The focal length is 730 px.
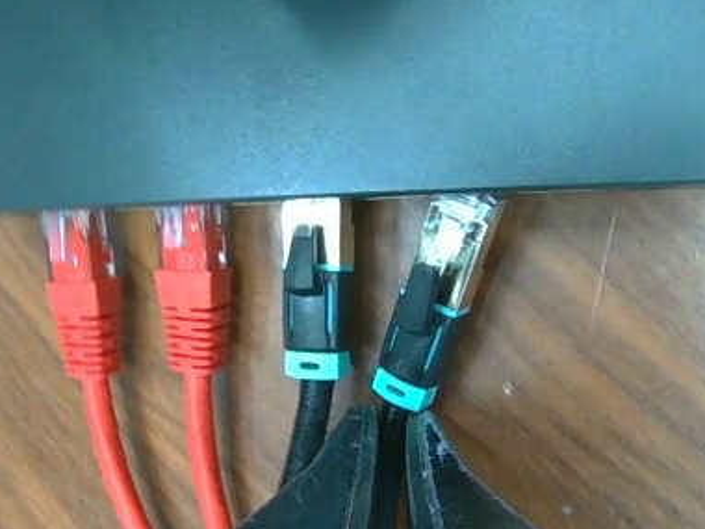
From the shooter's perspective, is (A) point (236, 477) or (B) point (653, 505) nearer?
(B) point (653, 505)

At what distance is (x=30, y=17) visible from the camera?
0.144 metres

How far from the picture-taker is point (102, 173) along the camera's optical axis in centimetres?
14.1

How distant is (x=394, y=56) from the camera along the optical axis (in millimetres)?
121

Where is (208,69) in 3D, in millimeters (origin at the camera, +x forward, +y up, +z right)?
(132, 34, -25)

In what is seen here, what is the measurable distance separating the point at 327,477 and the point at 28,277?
0.373ft

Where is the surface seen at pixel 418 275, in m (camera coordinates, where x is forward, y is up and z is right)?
(0.132, -0.002, 0.012)

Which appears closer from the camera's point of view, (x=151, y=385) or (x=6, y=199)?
(x=6, y=199)

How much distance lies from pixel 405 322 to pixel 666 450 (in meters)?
0.055

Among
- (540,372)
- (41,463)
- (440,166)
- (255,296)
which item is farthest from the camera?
(41,463)

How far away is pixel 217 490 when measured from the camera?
0.160 meters

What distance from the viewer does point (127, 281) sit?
6.81 inches

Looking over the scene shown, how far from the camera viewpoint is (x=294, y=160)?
12.8cm

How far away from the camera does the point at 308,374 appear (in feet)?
0.472

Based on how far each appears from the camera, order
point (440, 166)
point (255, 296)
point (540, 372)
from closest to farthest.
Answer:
1. point (440, 166)
2. point (540, 372)
3. point (255, 296)

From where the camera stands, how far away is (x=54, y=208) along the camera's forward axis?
0.146 metres

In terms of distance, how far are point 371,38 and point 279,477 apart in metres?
0.096

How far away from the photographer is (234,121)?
0.431ft

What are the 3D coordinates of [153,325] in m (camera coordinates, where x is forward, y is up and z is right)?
(0.171, -0.014, -0.046)

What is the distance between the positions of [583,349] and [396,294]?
1.53 inches

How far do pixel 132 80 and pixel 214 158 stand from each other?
21 mm

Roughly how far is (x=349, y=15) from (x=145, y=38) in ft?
0.127

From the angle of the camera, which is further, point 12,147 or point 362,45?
point 12,147
